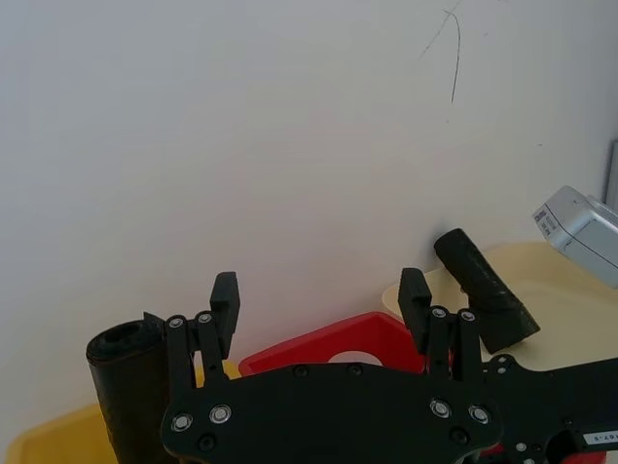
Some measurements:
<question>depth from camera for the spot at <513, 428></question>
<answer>219 millimeters</answer>
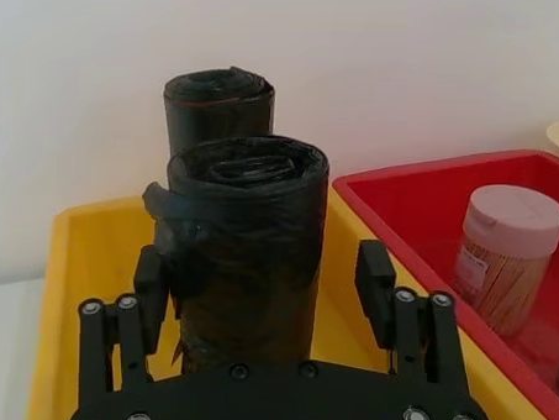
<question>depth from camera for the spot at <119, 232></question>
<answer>318 millimeters</answer>
